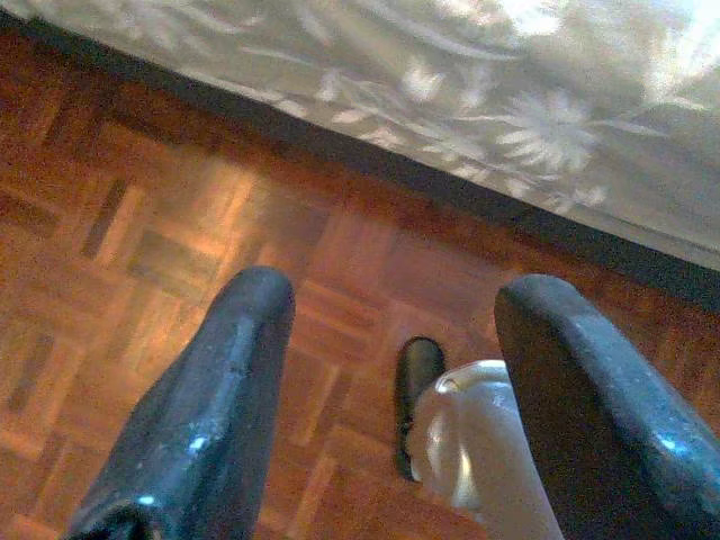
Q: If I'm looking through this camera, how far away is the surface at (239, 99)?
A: 504 millimetres.
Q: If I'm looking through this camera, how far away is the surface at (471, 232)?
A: 698 millimetres.
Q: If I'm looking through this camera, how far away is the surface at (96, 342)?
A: 732 millimetres.
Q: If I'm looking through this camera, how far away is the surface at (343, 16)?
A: 328 millimetres.
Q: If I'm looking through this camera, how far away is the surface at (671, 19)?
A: 282 millimetres.
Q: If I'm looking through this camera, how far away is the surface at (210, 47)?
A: 422 millimetres.
